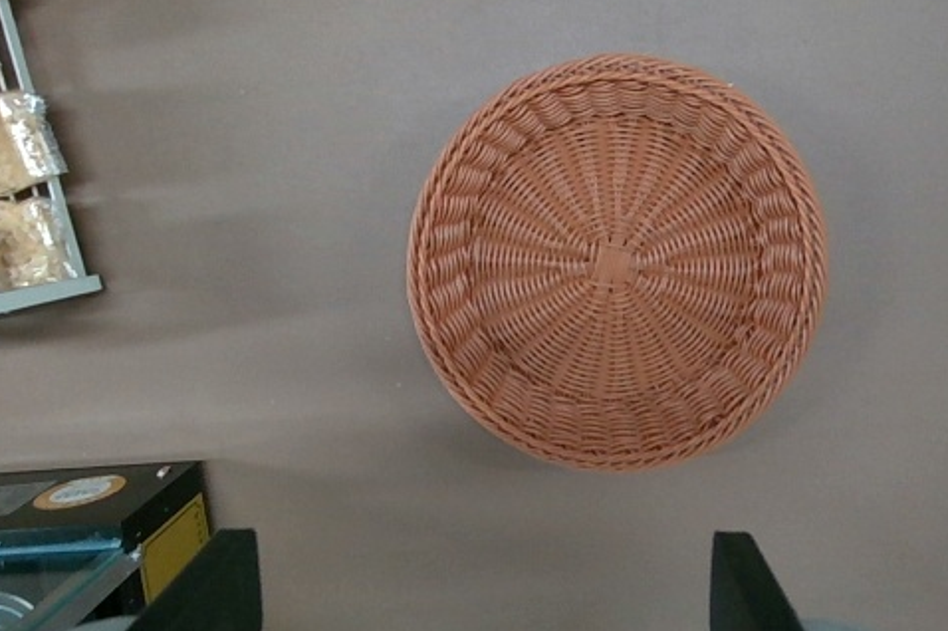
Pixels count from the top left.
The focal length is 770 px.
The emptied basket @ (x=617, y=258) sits 16.9 in from the gripper's fingertips.
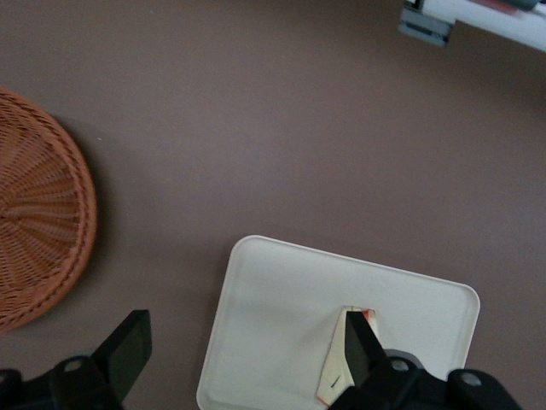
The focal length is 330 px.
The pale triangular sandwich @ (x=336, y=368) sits 14.5 in from the gripper's fingertips.
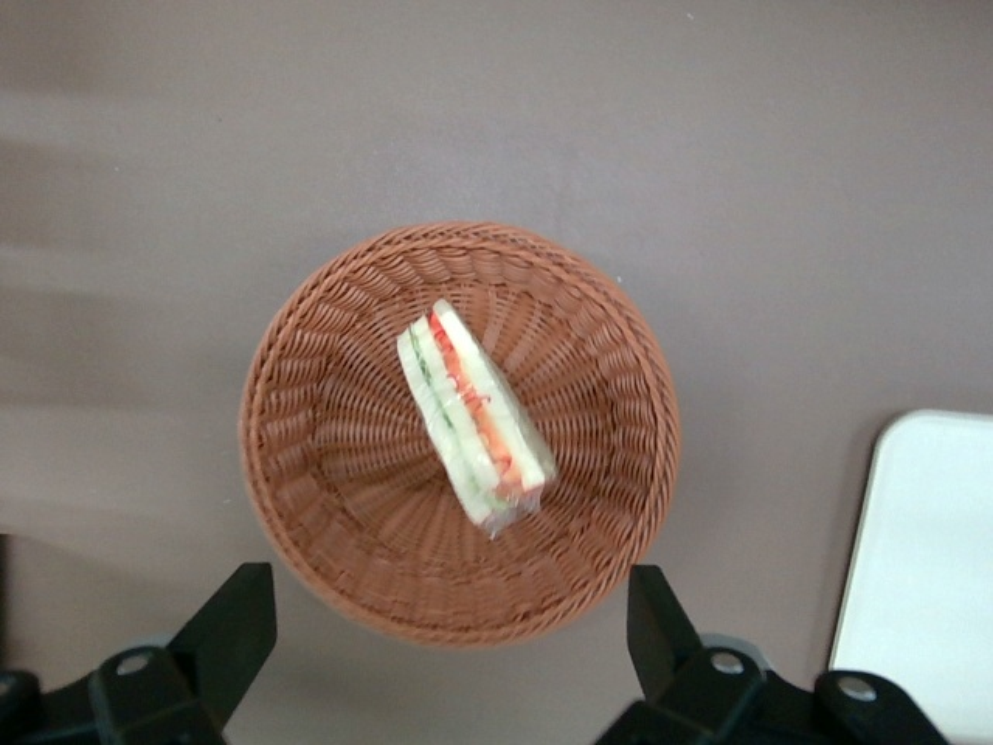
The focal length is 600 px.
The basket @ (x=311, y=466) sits 12.1 in from the gripper's fingertips.
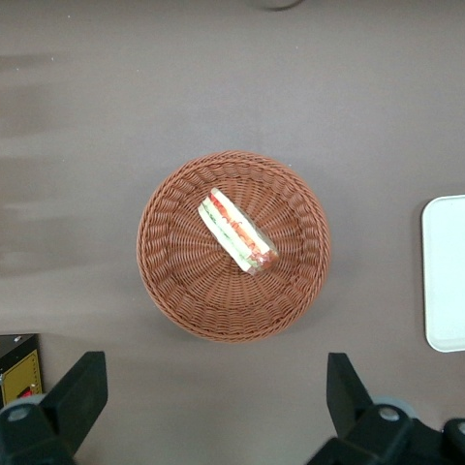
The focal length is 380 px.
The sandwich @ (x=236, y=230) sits 14.2 in from the gripper's fingertips.
